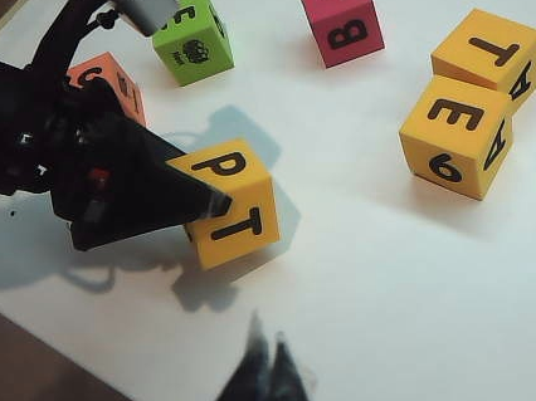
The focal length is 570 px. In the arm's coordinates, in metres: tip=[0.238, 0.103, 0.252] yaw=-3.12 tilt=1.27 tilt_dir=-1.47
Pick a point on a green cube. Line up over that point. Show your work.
Green cube: at (191, 43)
Spot straight below the gripper: below the image
Gap right in the image: about -0.153 m
Gap up in the image: about 0.322 m
Image right, in the arm's axes = (cos(yaw), sin(yaw)) = (cos(-3.12), sin(-3.12)) = (-1.000, -0.022)
Image up, in the arm's axes = (-sin(yaw), cos(yaw)) = (0.022, -1.000)
Move = gap right * image right + gap up * image up = -0.153 * (-1.000, -0.022) + 0.322 * (0.022, -1.000) = (0.160, -0.319) m
New position = tip + move = (0.238, 0.103) + (0.160, -0.319) = (0.398, -0.216) m
Distance to move = sqrt(0.160^2 + (-0.319)^2) = 0.357 m
Lined up already (within 0.02 m)? 0.357 >= 0.02, so no
